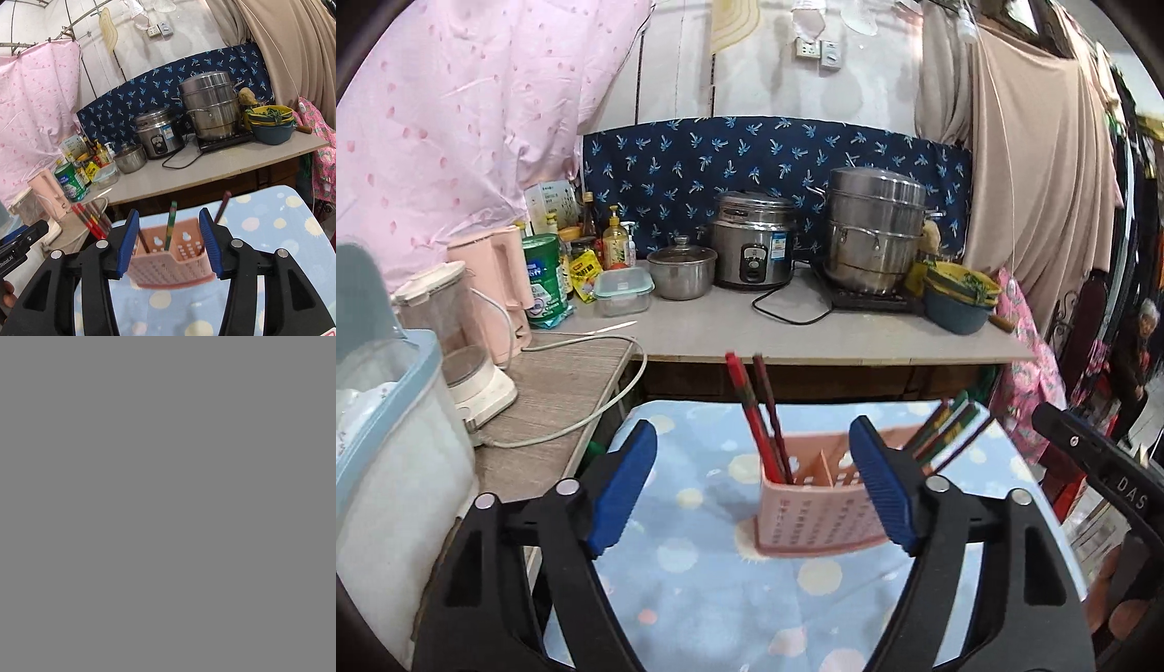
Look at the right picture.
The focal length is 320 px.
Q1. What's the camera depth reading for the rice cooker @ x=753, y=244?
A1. 802 mm.

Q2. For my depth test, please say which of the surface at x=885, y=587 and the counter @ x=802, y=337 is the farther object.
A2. The counter @ x=802, y=337.

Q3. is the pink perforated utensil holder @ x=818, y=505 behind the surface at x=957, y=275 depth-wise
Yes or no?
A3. No.

